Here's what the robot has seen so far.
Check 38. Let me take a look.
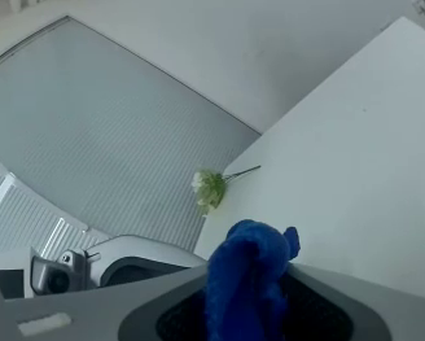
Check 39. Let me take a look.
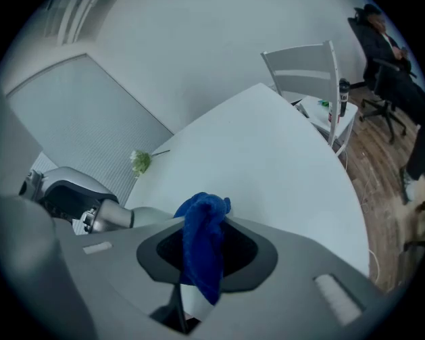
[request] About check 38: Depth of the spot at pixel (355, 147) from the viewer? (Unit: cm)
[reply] 21.2
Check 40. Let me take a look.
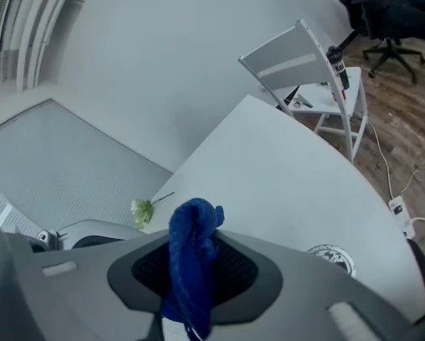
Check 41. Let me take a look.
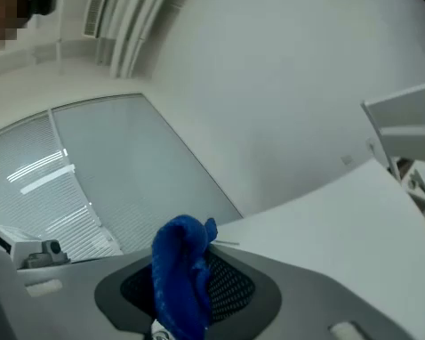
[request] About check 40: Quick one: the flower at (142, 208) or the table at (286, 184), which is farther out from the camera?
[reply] flower
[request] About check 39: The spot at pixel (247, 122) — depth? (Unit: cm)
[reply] 21.0
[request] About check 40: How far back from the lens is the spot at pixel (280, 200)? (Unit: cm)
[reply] 16.3
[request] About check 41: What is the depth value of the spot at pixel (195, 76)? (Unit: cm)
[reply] 120.0
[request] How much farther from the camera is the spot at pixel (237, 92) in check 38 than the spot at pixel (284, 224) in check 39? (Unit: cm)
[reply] 117.7
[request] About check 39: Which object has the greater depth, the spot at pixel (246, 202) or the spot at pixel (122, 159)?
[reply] spot at pixel (122, 159)
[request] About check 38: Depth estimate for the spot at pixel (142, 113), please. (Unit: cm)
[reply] 113.3
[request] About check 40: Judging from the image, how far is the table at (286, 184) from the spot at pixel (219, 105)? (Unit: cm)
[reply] 116.1
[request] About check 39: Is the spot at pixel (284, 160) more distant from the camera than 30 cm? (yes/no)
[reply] no
